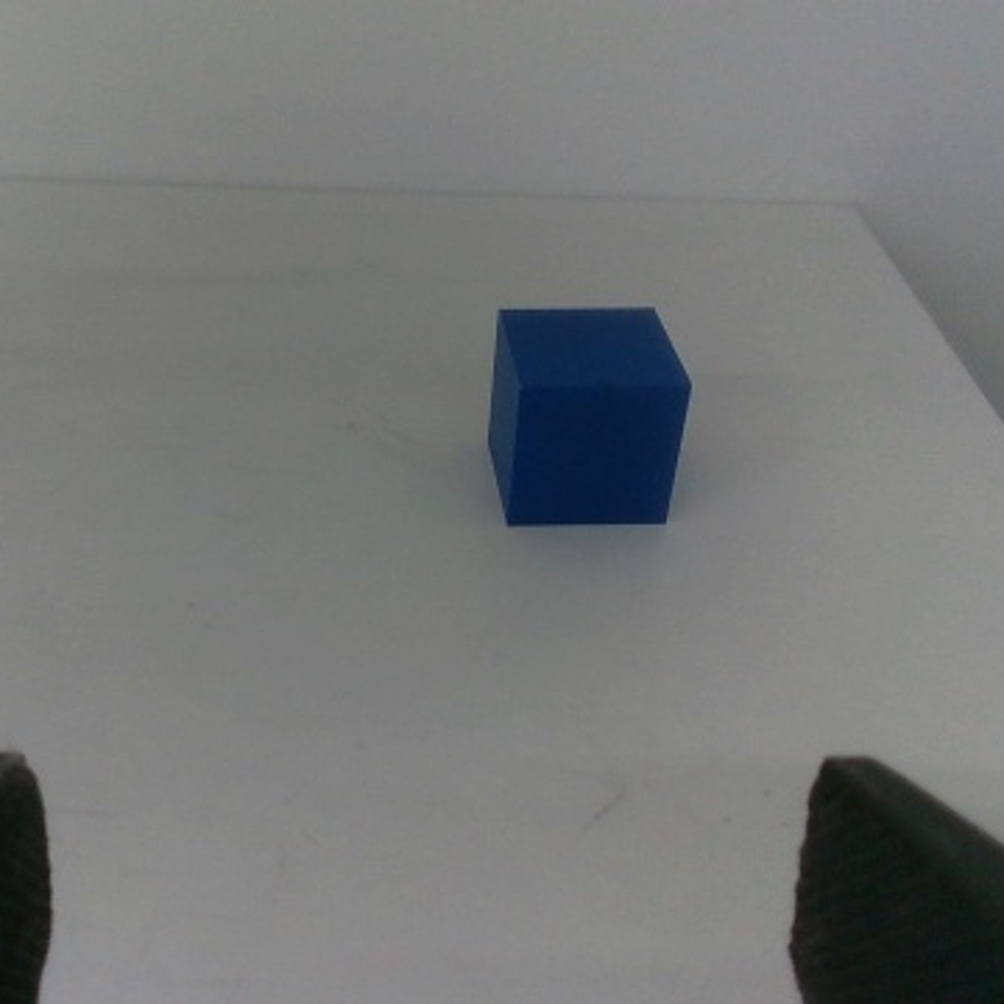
Side to side, the width of the small matte dark-blue cube is about 60 millimeters.
